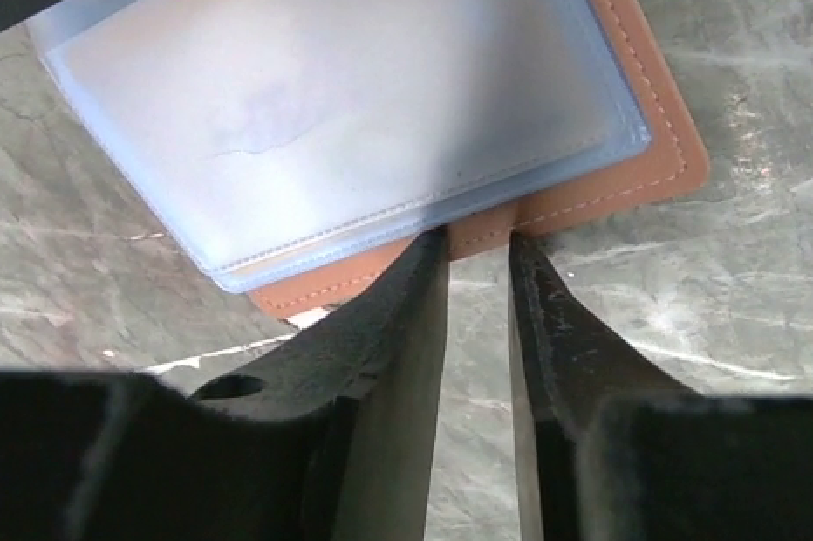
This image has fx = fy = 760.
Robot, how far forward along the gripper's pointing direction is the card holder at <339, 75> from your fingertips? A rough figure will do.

around 0.01 metres

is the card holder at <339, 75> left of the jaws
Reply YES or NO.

YES

